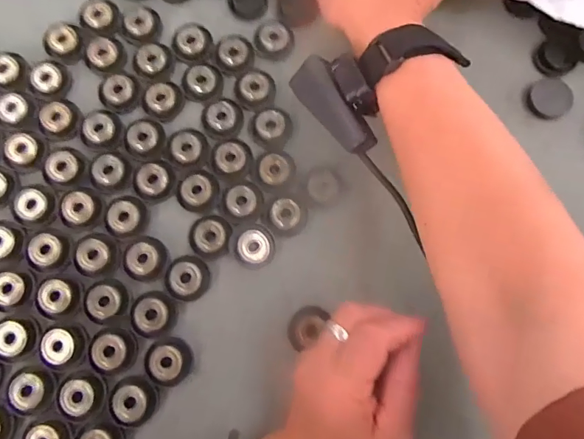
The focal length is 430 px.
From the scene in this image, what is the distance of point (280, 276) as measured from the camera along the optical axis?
31.5 cm

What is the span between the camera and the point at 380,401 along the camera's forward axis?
0.236m

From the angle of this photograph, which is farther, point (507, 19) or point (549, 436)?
point (507, 19)

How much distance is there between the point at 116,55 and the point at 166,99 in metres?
0.056

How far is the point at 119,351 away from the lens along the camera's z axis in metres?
0.295

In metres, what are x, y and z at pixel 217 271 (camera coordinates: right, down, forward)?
(-0.054, 0.037, 0.311)

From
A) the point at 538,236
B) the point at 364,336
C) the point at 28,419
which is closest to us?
the point at 538,236

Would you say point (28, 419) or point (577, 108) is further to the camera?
point (577, 108)

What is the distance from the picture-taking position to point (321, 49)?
34.3 cm

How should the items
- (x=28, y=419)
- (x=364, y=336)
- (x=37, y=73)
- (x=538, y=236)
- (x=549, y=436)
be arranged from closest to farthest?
(x=549, y=436) → (x=538, y=236) → (x=364, y=336) → (x=28, y=419) → (x=37, y=73)

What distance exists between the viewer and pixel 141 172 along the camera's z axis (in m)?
0.319

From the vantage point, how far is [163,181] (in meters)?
0.317

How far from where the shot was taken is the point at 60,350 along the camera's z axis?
29.5 centimetres

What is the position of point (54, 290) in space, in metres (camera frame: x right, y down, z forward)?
(-0.167, 0.050, 0.303)

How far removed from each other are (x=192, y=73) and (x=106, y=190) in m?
0.111

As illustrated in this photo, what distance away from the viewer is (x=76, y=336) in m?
0.297

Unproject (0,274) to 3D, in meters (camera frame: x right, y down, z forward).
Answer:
(-0.207, 0.039, 0.305)

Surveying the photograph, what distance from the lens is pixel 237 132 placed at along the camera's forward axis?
330 millimetres

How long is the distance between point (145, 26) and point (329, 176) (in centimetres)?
19.1

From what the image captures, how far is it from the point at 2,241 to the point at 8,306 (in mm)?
47

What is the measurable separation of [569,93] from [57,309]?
41.7cm

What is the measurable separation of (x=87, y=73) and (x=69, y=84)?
16 millimetres

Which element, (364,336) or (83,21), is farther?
(83,21)
